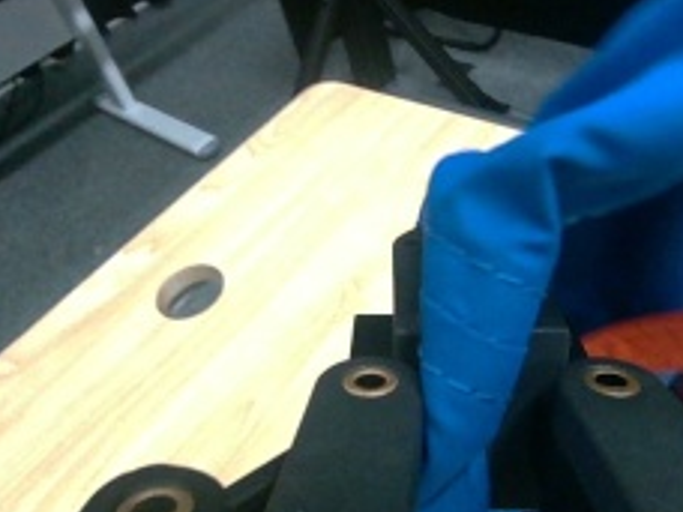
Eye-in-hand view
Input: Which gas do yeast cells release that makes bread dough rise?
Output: Yeast cells release carbon dioxide, which makes the dough rise.
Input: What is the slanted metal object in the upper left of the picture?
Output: A grey metal furniture leg
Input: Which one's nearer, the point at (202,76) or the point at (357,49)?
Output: the point at (357,49)
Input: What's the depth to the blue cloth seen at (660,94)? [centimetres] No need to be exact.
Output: 6 cm
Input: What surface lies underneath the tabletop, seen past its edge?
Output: A grey floor is under the tabletop.
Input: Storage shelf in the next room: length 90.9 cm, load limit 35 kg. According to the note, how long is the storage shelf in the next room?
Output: The storage shelf is 90.9 cm long.
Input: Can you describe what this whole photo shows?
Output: A dark gripper with brass-coloured rings on its parts is holding a piece of blue fabric above a light wood tabletop. The tabletop has a rounded corner and a round hole in it. Behind it are a grey floor, a light metal leg and some dark legs or supports.
